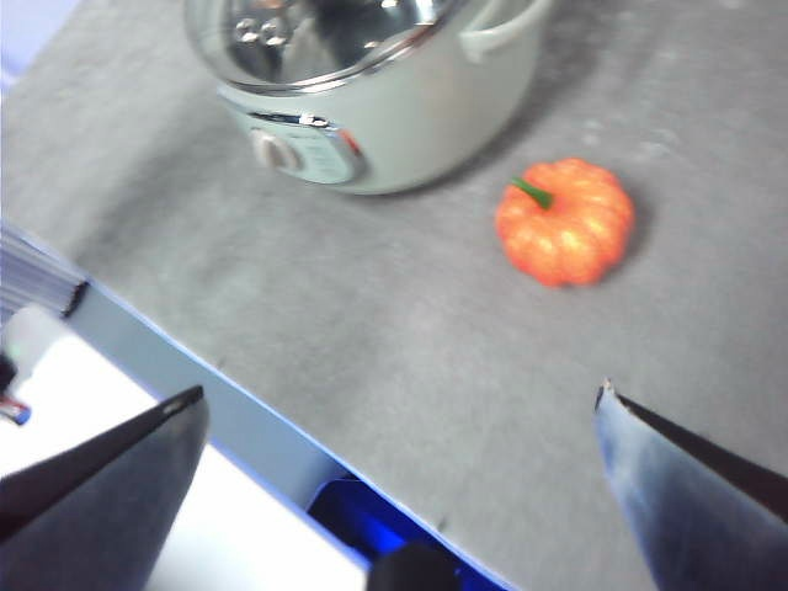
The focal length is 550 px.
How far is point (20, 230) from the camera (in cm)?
60.6
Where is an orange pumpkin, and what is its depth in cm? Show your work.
Pixel: (564, 221)
Edges: (496, 222), (633, 222)
Size in the image = 633 - 496 = 137 px
Physical size ≈ 8.4 cm
Distance = focal length * physical size / size in the image = 550 * 8.4 / 137 = 33.7 cm
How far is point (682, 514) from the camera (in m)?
0.10
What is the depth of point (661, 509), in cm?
10.5
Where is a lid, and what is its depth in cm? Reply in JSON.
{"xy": [269, 46], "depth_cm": 47.7}
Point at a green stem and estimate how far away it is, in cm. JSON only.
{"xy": [543, 197], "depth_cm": 34.7}
